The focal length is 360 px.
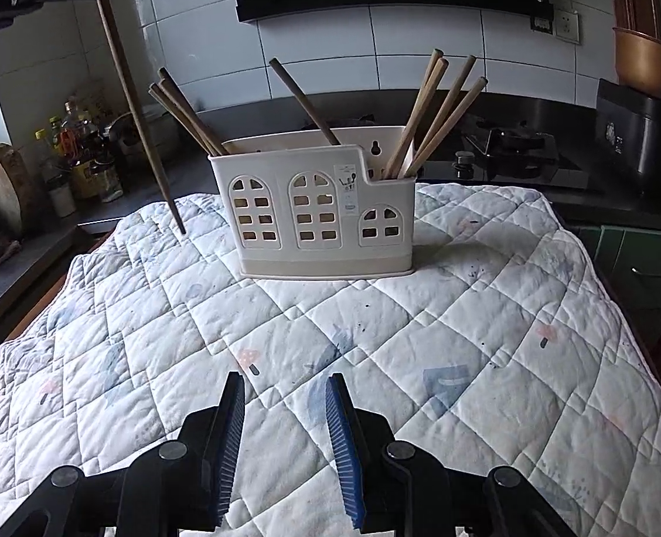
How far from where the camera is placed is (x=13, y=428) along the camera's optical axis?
0.22 metres

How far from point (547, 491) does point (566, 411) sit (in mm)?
70

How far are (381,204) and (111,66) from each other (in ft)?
3.90

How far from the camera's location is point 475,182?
24.35 inches

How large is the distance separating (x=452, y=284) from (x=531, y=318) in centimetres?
9.0

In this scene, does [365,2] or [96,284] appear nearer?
[96,284]

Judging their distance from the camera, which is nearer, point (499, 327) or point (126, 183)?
point (499, 327)

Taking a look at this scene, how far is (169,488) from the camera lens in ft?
0.20

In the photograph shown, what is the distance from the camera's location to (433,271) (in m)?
0.38

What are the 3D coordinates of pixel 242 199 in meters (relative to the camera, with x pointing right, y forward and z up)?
(-0.084, 0.341, 0.068)

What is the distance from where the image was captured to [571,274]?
1.137 feet

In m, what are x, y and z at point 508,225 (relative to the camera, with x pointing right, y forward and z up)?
(0.238, 0.439, 0.059)

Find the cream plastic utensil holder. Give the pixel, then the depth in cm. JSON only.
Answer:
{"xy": [312, 212], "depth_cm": 33.7}

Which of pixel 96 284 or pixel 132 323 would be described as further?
pixel 96 284

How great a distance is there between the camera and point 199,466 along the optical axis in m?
0.07

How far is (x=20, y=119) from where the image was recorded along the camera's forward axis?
2.240 feet

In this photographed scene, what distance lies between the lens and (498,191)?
526 mm

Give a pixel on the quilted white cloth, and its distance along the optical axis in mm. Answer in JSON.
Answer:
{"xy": [400, 364], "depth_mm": 276}

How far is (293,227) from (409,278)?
0.13 metres
